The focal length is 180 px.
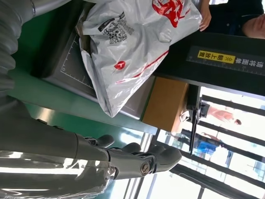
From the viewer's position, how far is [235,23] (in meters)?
1.022

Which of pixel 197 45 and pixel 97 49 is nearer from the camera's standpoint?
pixel 97 49

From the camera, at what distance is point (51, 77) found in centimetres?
25.2

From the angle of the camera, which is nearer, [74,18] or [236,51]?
[74,18]

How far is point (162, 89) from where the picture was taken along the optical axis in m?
0.637

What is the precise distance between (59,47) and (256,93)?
0.440 meters

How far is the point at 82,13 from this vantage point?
0.263 meters

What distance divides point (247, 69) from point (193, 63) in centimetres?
13.1

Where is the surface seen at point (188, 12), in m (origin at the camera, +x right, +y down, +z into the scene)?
(0.119, -0.183, 0.373)

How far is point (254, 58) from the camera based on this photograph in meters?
0.440

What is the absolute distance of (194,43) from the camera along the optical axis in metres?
0.506

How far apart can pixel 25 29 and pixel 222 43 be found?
45.7 cm

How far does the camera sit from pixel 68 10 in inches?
10.37

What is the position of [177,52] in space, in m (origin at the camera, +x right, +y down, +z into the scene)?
(0.131, -0.136, 0.520)

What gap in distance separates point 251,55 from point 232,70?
0.188ft

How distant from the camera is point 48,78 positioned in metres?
0.250

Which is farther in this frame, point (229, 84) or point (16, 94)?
point (229, 84)

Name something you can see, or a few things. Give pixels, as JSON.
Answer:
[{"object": "package", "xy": [132, 46]}]
